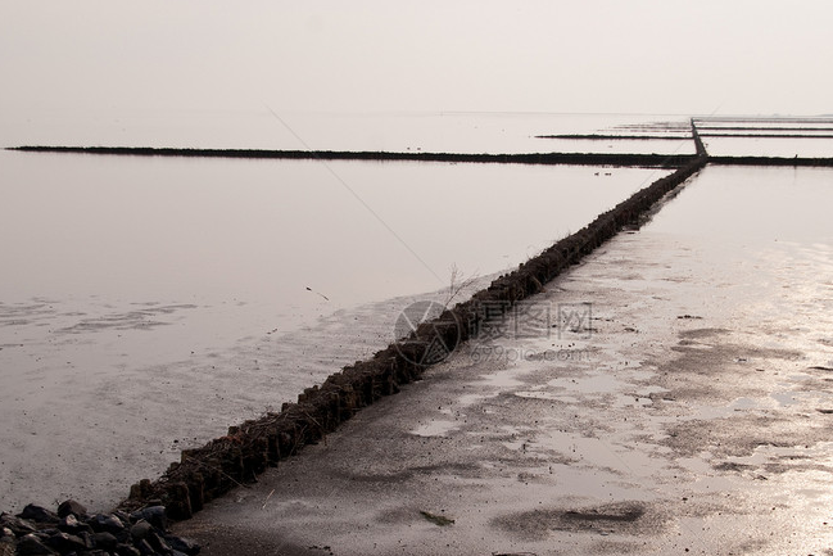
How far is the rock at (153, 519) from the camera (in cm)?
590.2
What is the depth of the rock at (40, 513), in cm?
586.3
